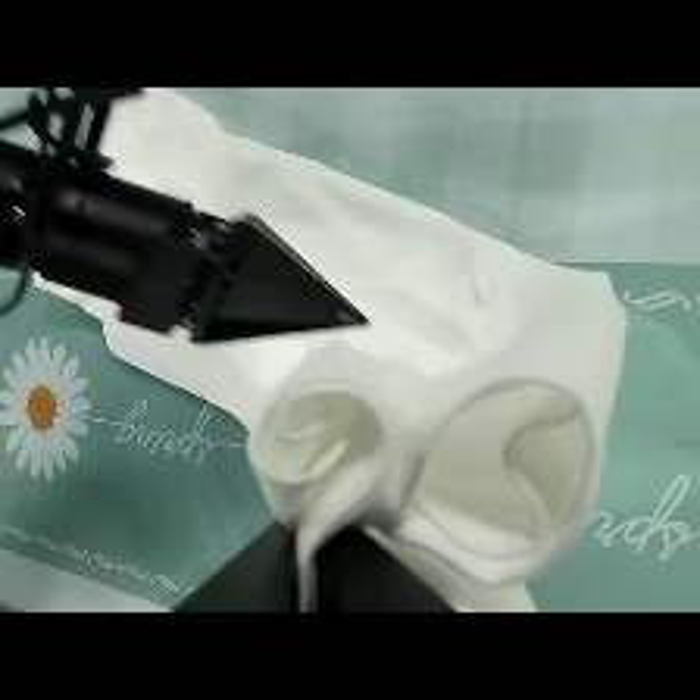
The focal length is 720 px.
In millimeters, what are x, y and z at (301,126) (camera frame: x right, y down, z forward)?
(-2, -180, 490)

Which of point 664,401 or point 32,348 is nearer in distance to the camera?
point 664,401

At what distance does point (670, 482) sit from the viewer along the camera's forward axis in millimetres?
376

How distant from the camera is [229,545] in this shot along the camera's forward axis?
20.66 inches

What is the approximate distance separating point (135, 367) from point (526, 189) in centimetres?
32.3

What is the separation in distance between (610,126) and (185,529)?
39.2 cm

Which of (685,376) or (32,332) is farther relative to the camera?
(32,332)

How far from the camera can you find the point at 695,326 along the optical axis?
14.54 inches

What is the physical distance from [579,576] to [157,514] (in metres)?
0.32

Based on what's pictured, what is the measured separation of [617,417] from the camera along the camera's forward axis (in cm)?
39.0

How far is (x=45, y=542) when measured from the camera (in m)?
0.63

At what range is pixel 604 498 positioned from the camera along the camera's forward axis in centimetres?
39.2

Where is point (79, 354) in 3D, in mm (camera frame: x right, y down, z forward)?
(-191, -29, 609)

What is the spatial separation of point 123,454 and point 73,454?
60 millimetres

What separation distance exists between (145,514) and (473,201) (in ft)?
1.12

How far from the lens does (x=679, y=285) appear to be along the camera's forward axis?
0.37 metres

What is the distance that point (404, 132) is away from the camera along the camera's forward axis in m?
0.45

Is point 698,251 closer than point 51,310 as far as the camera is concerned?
Yes

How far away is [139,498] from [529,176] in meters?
0.37

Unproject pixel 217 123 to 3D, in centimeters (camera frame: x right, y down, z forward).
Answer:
(-6.3, -19.4, 52.2)

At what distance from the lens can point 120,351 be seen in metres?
0.57
